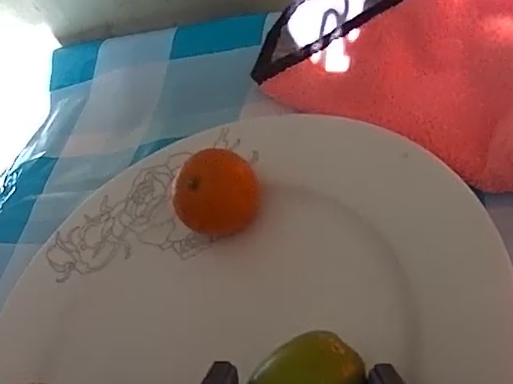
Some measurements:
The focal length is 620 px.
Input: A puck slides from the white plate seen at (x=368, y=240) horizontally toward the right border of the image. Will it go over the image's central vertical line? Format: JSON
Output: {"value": "no"}
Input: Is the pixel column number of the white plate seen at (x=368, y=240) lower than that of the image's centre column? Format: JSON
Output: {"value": "no"}
